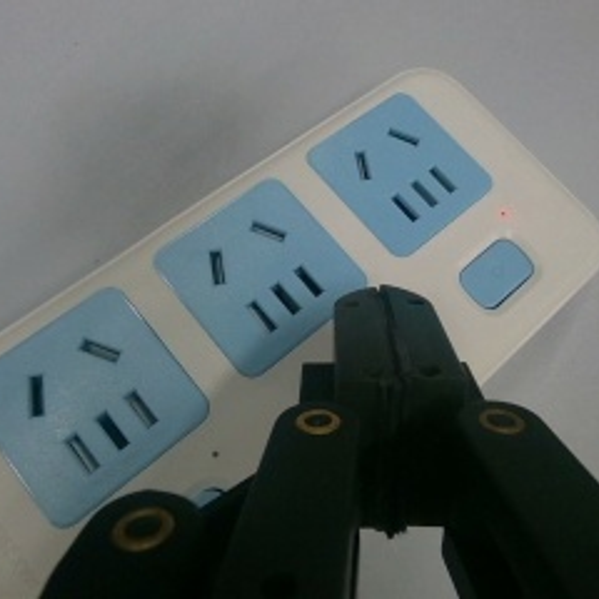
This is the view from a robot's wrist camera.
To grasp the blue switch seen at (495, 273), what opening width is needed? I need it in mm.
Something like 11 millimetres.
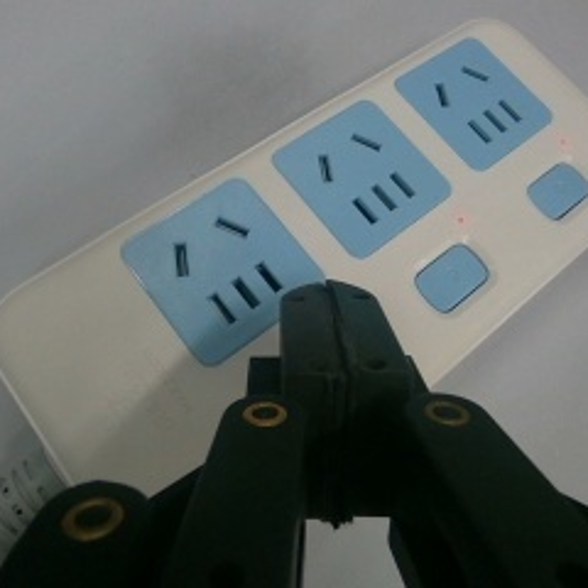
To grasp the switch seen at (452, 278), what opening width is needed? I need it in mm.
Something like 11 millimetres.
